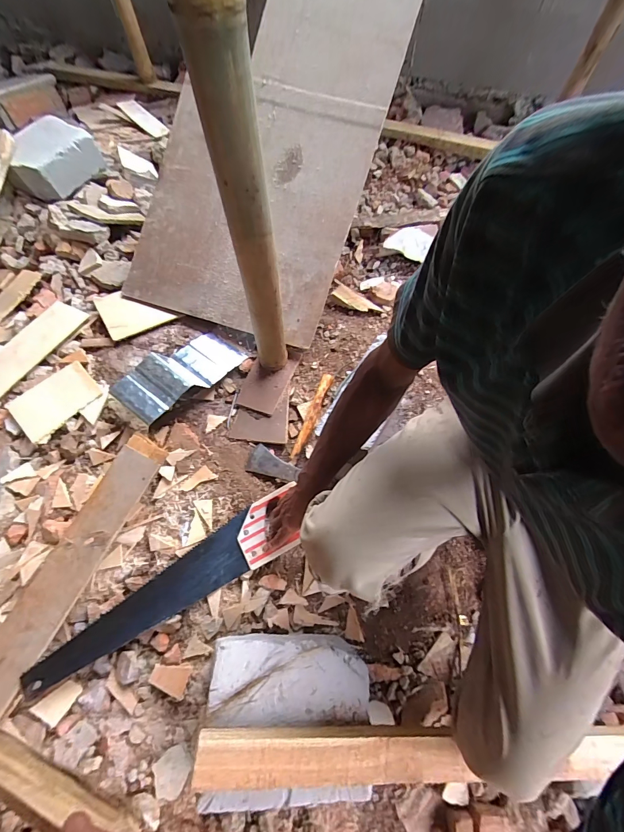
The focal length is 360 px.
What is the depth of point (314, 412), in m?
0.818
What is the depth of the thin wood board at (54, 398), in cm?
79.9
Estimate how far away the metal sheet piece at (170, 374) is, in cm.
83.4
